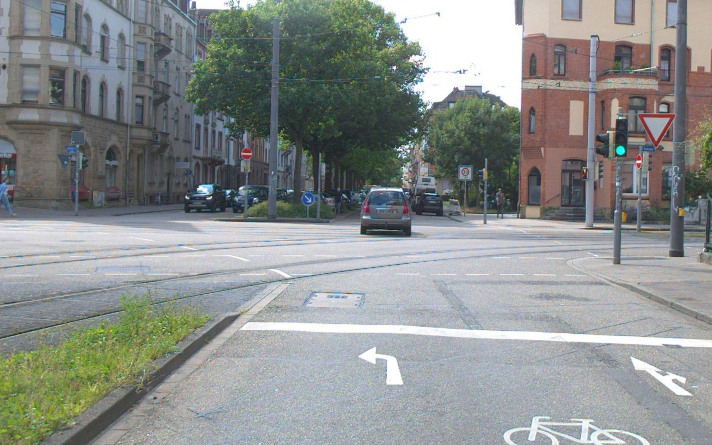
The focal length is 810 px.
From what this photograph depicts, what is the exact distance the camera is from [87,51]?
166 ft

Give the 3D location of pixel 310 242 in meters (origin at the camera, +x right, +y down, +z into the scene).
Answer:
(-1.26, 0.53, 22.87)

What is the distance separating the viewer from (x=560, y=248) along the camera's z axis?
73.0 ft

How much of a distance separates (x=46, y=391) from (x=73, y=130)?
44.3m

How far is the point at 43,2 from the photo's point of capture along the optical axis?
45.4 m

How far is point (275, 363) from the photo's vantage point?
7.08 metres

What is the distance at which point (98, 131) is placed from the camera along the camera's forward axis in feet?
171

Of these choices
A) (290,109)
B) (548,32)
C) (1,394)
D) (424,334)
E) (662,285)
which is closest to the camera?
(1,394)

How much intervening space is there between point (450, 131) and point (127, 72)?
28.8 m

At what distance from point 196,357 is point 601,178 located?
4498cm

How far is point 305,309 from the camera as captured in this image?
1022 cm

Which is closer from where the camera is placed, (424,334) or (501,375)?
(501,375)

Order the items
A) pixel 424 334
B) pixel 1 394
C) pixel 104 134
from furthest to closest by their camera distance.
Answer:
pixel 104 134 → pixel 424 334 → pixel 1 394

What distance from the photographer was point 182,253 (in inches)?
723

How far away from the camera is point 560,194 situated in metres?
49.1

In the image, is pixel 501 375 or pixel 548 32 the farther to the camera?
pixel 548 32

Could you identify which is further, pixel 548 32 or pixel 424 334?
pixel 548 32

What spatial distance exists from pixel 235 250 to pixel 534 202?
33785 millimetres

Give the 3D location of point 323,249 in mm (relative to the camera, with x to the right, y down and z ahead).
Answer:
(-769, 628, 19704)

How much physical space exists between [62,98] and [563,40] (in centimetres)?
3100

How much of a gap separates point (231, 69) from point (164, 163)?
1049 inches

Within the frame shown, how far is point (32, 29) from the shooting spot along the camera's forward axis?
45596 mm

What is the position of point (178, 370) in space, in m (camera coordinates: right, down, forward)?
(-1.45, 1.14, 6.79)
